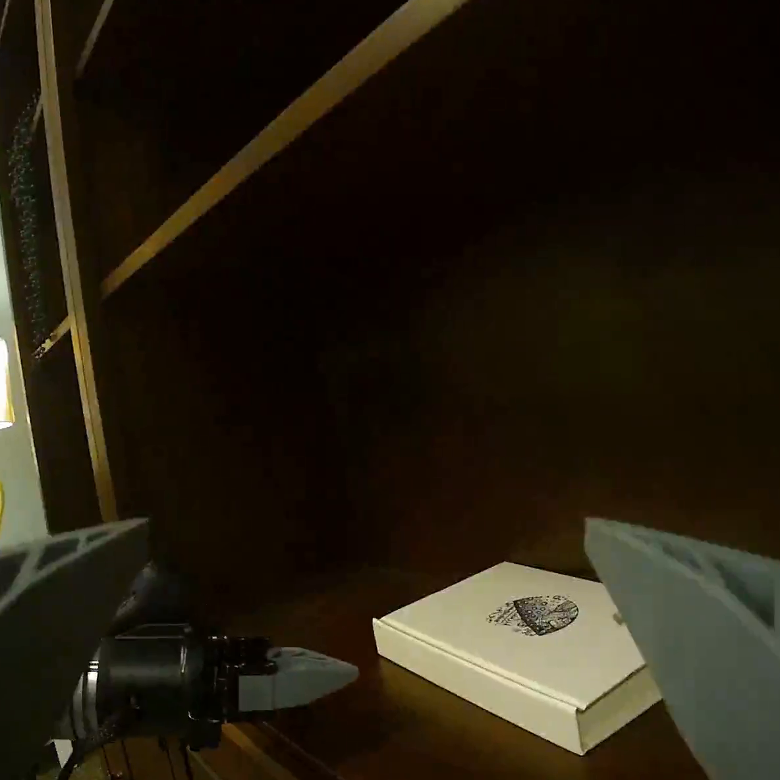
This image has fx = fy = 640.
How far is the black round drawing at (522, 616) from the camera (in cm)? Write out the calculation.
Physical size: about 7.3 cm
Edge pixels: (487, 618), (578, 613)
Size in pixels = sqrt((578 - 487)^2 + (618 - 613)^2) = 91 px
Depth = focal length * physical size / size in pixels = 640 * 7.3 / 91 = 51.3 cm
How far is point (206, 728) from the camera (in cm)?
37.2
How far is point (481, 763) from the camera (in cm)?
37.5
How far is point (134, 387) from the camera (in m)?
0.72
